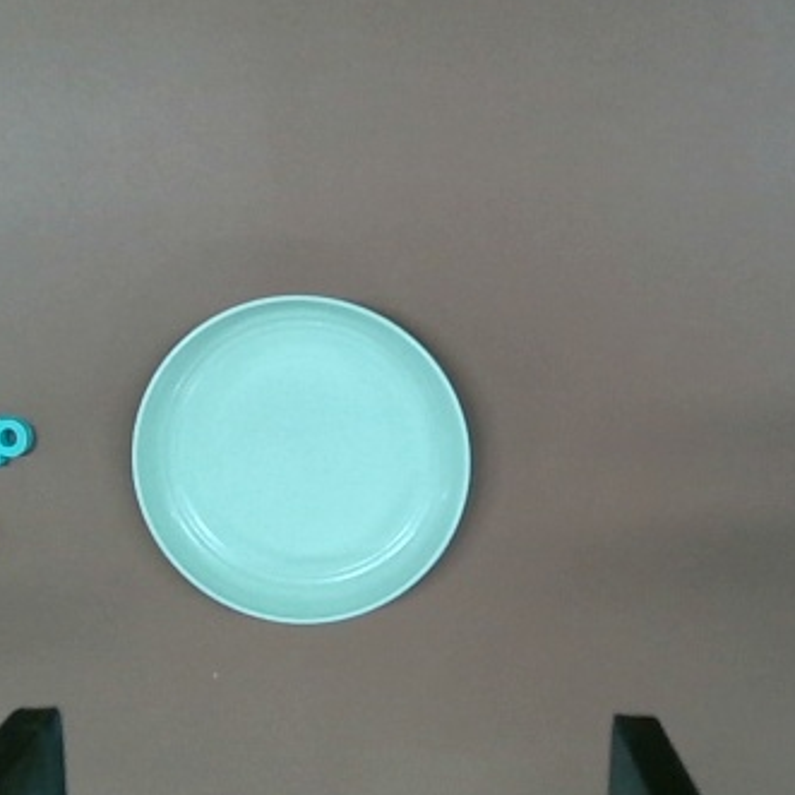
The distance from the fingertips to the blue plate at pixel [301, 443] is 406 millimeters.
